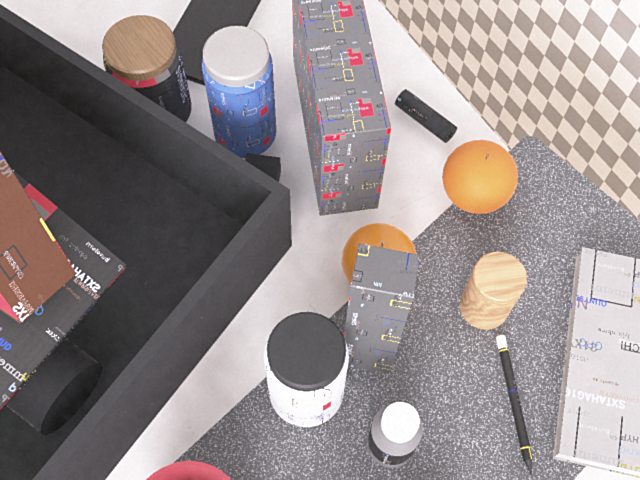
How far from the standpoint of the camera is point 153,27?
83.3cm

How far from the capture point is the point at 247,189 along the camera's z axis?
0.789 m

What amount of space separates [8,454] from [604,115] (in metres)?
0.860

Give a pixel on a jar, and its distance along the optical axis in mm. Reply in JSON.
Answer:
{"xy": [306, 368], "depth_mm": 679}

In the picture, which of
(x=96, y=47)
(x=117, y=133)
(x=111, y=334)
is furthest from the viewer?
(x=96, y=47)

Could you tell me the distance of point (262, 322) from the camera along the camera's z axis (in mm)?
834

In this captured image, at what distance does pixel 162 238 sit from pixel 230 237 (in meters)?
0.068

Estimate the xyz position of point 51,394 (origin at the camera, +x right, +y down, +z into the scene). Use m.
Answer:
(-0.224, 0.129, 0.723)

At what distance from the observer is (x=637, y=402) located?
0.783 m

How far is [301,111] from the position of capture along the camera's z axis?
0.935 m

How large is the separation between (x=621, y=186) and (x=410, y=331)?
0.555 meters

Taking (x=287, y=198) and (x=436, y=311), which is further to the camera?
(x=436, y=311)

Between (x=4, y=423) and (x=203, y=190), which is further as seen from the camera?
(x=203, y=190)

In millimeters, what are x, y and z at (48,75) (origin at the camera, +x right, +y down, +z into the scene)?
(-275, -167, 881)

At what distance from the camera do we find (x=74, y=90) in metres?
0.868

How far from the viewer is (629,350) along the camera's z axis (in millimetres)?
804

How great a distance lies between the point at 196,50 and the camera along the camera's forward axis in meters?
0.956

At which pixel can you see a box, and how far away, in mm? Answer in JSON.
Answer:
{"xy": [379, 305], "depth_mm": 658}

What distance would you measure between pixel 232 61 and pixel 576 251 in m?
0.387
